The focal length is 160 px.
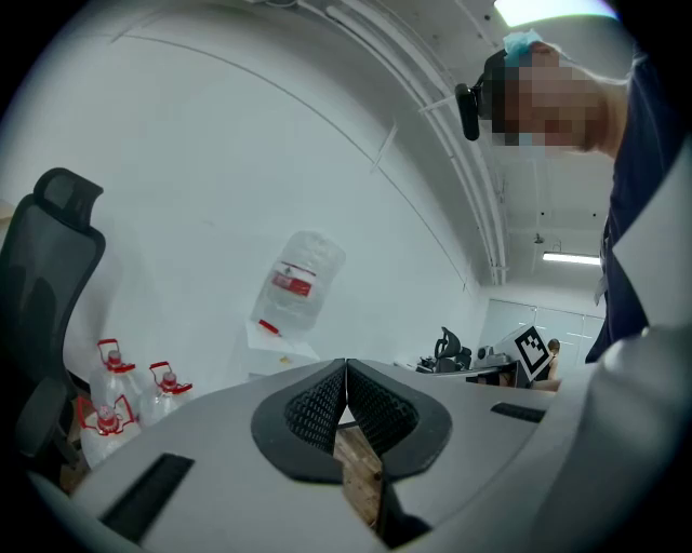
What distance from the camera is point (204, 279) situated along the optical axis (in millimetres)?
601

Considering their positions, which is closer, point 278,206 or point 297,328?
point 297,328

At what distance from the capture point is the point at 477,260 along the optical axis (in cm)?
282.9

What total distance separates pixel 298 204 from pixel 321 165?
1.024 ft

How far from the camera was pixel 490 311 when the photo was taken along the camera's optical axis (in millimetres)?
2795

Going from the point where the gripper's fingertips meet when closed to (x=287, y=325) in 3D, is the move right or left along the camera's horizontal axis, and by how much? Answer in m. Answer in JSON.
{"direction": "left", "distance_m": 0.235}

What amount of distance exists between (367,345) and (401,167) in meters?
1.571

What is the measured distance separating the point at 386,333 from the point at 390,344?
0.137 metres

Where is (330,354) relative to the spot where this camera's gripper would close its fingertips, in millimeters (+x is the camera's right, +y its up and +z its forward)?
(-109, -450, 886)

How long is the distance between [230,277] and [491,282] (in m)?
4.451

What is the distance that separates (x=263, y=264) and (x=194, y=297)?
0.363m

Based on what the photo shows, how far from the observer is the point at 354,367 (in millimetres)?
95

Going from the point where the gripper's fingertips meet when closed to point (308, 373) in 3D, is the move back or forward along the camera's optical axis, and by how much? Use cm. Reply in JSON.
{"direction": "back", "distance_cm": 2.4}

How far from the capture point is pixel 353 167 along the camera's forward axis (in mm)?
1008

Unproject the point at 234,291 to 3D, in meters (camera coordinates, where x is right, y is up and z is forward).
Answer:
(-0.526, -0.064, 0.679)

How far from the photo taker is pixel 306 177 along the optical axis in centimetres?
83.9

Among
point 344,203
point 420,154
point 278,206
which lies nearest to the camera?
point 278,206

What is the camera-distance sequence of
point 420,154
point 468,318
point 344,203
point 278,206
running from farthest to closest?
point 468,318 > point 420,154 > point 344,203 > point 278,206

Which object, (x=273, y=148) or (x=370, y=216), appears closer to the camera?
(x=273, y=148)

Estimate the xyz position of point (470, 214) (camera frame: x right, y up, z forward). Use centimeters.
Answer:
(227.6, 115.4, 243.7)

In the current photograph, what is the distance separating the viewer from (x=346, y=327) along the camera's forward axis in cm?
105.6

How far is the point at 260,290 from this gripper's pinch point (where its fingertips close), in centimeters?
77.2

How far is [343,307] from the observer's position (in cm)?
103.4

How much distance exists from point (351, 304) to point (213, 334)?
806 mm

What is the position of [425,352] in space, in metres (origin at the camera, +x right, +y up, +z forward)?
(0.955, -0.906, 1.744)

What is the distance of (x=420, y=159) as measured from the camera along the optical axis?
1.450m

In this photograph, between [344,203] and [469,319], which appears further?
[469,319]
